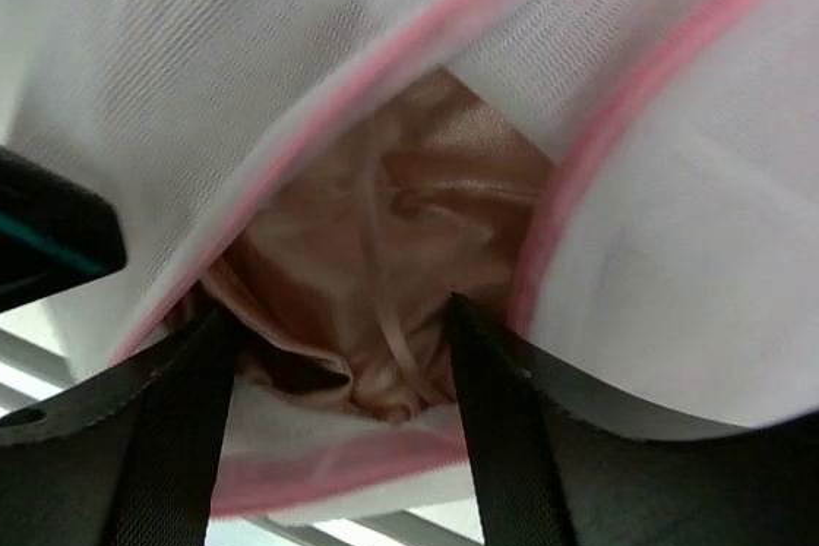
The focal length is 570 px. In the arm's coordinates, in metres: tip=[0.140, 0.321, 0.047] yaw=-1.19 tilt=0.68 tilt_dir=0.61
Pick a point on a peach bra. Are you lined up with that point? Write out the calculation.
Peach bra: pixel (388, 264)
Going straight down, the gripper lands at: (341, 308)
Error right in the image ≈ 0.013 m
Error up in the image ≈ 0.013 m
Image right, in the arm's axes = (cos(yaw), sin(yaw)) = (cos(-1.19), sin(-1.19)) = (0.372, -0.928)
Image up, in the arm's axes = (-sin(yaw), cos(yaw)) = (0.928, 0.372)
Move = error right × image right + error up × image up = 0.013 × (0.372, -0.928) + 0.013 × (0.928, 0.372) = (0.017, -0.007) m
Goal = tip + move = (0.140, 0.321) + (0.017, -0.007) = (0.157, 0.314) m
Length of the move = √(0.017² + (-0.007)²) = 0.018 m
Lined up (within 0.02 m)? 0.018 < 0.02, so yes
